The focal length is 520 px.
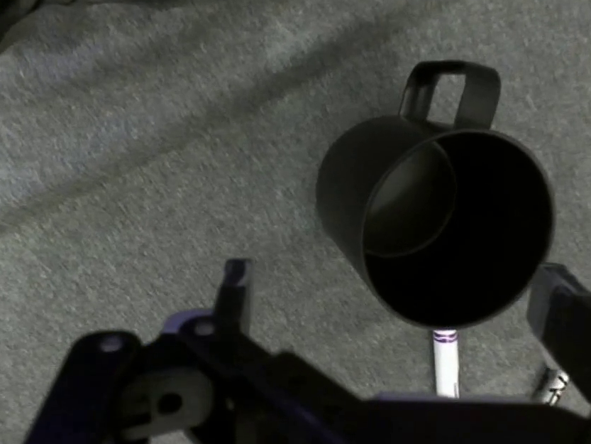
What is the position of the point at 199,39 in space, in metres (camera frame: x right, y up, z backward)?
(-0.050, 0.094, -0.270)

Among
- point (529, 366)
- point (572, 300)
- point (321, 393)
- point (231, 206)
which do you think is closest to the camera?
point (321, 393)

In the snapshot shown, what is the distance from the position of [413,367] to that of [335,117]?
0.17 metres

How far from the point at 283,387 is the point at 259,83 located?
0.22 metres

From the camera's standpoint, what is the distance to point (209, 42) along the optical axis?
10.71 inches

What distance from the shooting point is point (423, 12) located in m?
0.28

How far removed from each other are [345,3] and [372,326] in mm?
191

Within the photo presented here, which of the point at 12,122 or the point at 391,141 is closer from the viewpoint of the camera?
the point at 391,141

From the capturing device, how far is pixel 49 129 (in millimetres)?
272

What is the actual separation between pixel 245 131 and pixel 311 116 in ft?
0.12

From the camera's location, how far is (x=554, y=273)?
0.487 feet

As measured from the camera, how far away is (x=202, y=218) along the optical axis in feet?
0.98

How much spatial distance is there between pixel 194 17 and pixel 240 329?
7.74 inches

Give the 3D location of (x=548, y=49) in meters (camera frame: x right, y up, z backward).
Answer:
(0.147, 0.100, -0.302)

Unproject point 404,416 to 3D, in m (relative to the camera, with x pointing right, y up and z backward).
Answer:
(0.018, -0.032, -0.084)

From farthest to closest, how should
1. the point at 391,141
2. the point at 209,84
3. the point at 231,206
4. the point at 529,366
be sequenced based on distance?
the point at 529,366, the point at 231,206, the point at 209,84, the point at 391,141

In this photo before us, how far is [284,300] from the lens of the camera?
317 millimetres

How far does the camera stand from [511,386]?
1.182 ft

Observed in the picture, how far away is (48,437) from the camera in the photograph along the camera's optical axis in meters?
0.08

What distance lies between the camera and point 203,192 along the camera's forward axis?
29.4cm

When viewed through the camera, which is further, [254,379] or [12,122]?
[12,122]

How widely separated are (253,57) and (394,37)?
7.9cm

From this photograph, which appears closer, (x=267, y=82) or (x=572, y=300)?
(x=572, y=300)
